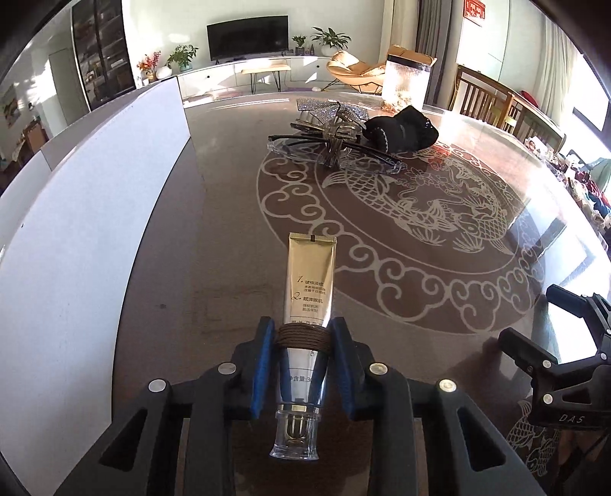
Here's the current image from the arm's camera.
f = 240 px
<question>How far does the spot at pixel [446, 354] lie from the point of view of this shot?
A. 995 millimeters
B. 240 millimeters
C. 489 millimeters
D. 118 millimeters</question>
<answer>D</answer>
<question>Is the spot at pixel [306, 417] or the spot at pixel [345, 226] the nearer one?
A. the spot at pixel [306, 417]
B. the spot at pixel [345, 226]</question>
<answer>A</answer>
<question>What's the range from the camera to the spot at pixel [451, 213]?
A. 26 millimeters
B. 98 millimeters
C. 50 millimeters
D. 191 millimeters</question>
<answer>D</answer>
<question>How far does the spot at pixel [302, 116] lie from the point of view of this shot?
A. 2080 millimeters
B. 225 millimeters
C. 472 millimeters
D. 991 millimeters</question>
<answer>B</answer>
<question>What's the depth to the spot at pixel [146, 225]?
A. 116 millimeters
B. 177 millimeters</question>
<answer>B</answer>
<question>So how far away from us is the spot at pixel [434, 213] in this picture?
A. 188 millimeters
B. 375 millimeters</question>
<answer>A</answer>
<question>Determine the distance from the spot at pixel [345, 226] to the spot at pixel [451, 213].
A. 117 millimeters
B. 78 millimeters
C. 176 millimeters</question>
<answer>A</answer>
